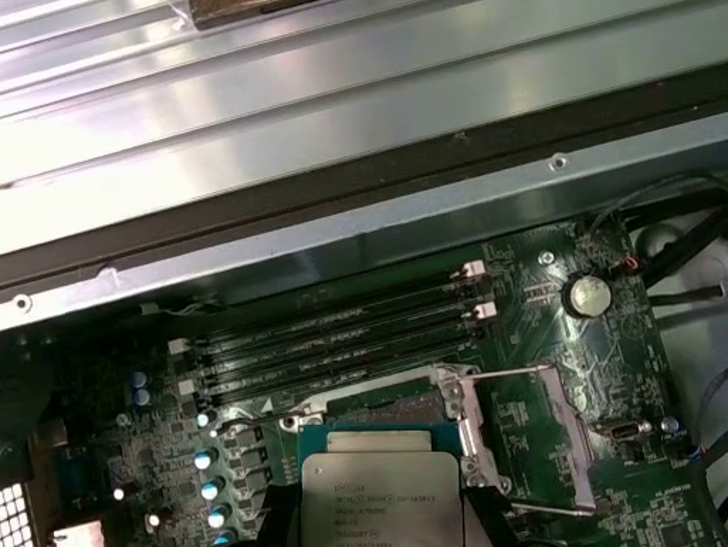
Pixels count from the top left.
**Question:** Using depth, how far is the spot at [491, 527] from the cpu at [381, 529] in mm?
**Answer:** ~35 mm

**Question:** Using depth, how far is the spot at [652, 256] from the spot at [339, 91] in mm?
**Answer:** ~190 mm

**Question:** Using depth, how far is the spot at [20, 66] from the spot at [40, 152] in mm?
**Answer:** ~54 mm

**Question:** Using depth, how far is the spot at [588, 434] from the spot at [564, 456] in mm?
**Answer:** ~16 mm

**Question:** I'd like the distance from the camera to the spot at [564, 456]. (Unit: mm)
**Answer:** ~275 mm

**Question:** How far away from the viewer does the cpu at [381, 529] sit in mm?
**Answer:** ~146 mm

